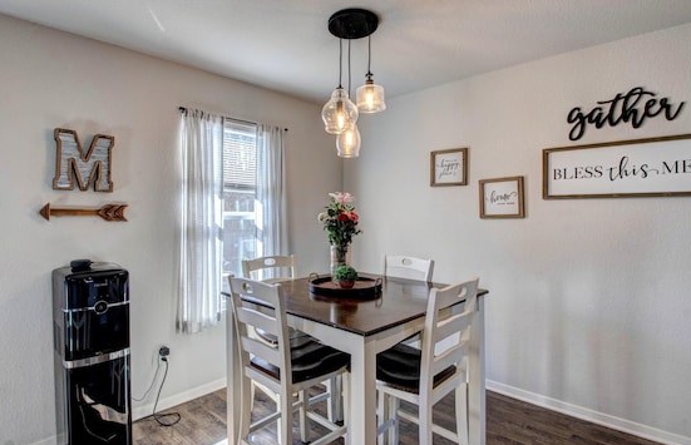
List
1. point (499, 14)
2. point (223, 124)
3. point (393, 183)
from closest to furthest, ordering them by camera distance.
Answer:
1. point (499, 14)
2. point (223, 124)
3. point (393, 183)

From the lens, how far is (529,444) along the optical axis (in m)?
2.31

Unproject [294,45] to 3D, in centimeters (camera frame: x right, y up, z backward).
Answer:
(-33, 114, -247)

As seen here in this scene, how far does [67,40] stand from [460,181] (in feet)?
9.36

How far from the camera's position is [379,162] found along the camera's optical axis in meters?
3.77

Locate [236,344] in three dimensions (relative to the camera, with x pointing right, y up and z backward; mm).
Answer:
(-619, -688, -2181)

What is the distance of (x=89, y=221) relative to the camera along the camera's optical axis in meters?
2.34

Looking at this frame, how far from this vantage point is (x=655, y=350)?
7.86ft

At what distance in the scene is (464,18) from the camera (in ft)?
7.10

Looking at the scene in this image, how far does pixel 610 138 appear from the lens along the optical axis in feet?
8.26

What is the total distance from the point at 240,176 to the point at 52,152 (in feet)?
4.14

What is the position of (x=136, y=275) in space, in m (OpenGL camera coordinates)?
(-1.40, -0.35, -2.54)

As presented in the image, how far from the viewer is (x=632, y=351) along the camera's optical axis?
2469 millimetres

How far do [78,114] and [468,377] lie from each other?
9.14 ft

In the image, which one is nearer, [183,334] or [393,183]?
[183,334]

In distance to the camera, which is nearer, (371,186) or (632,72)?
(632,72)

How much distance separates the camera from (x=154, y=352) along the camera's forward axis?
2630 millimetres

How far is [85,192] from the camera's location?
231cm

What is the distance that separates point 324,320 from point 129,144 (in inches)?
72.3

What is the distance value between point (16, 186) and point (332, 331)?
76.1 inches

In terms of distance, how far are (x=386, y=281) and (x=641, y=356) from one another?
1603 mm

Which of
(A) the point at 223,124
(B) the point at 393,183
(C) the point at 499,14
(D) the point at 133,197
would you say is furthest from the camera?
(B) the point at 393,183

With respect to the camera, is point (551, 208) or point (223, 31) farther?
point (551, 208)
